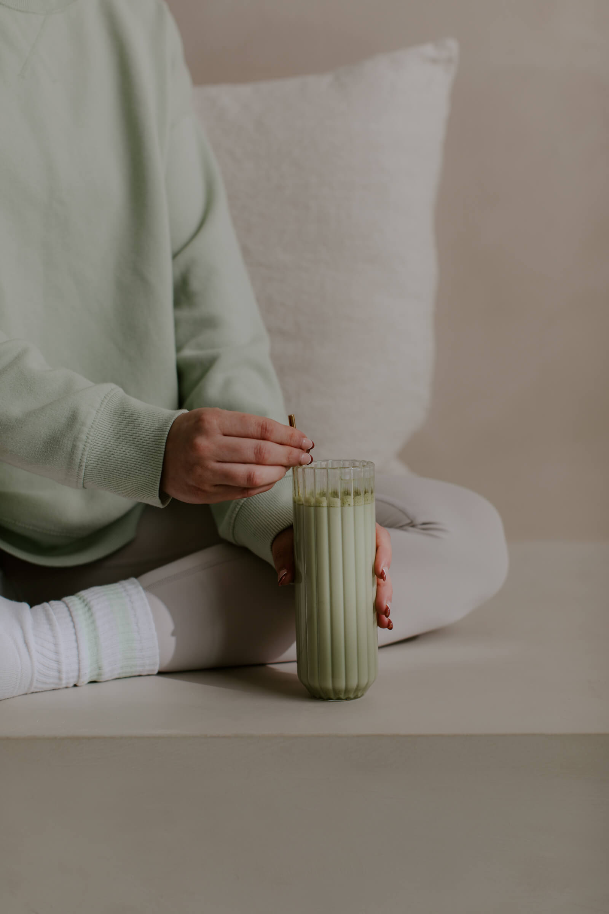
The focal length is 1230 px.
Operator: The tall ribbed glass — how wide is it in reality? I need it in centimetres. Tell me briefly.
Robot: The estimated width of the tall ribbed glass is 5.3 cm.
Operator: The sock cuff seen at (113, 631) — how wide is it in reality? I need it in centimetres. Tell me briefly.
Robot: The estimated width of the sock cuff seen at (113, 631) is 6.7 cm.
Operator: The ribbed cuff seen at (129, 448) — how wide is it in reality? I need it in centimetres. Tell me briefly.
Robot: The estimated width of the ribbed cuff seen at (129, 448) is 7.0 cm.
